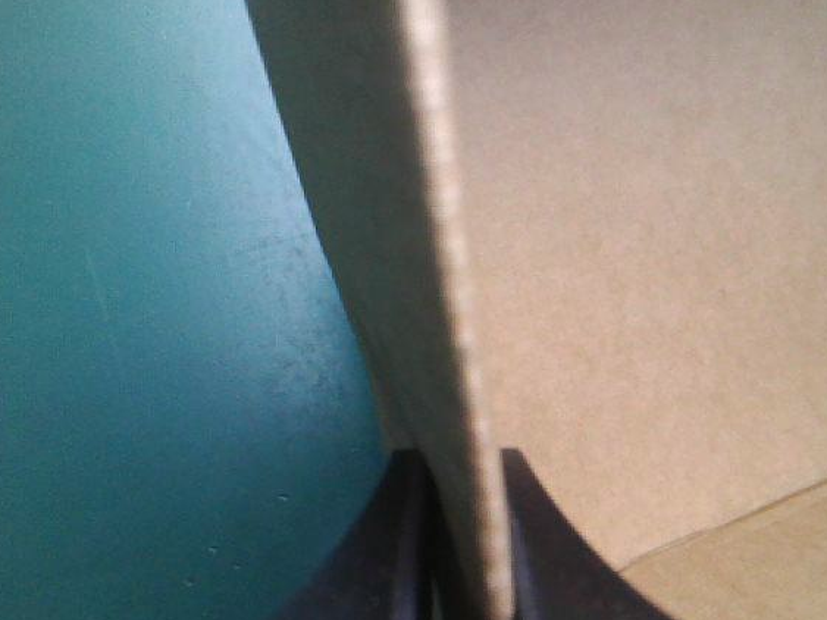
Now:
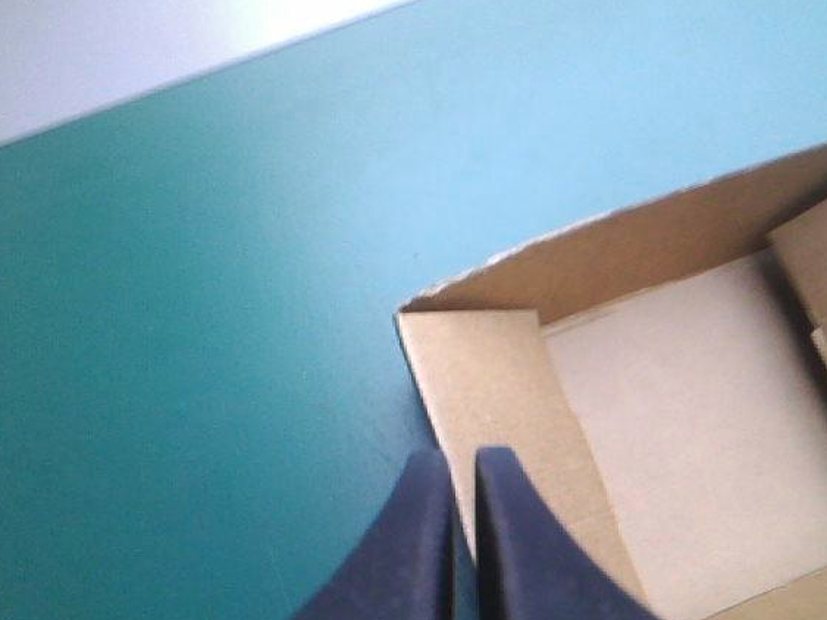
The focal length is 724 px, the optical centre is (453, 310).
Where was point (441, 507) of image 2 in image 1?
on the gripper
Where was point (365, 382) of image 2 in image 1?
[213, 53]
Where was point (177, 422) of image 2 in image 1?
out of view
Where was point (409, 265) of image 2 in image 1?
out of view
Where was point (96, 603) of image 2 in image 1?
out of view
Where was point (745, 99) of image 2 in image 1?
out of view
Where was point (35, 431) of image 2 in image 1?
out of view
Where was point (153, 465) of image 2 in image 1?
out of view
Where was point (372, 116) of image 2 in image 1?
out of view
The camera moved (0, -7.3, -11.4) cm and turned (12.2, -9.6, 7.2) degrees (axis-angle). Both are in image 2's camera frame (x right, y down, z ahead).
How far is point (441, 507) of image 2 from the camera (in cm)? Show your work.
In image 1: it moves with the camera, so can't triangulate
Estimated depth ≈ 9.7 cm
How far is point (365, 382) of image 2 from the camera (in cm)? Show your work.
In image 1: (213, 53)
Lens distortion: small
Without the rotation = (213, 53) rotated by (-12.2, 9.6, -7.2) degrees = (331, 245)
Parallax in y = 245 − 382 = -137 px
Pixels from centre = 245 − 310 = -65 px
Depth = (focal length × move down − pixels from centre × move ahead) ÷ parallax = (724 × (-7.3) − (-65) × (-11.4)) ÷ (-137) = (-5285.2 − 741) ÷ (-137) = -6026.2 ÷ (-137) = 44.0 cm
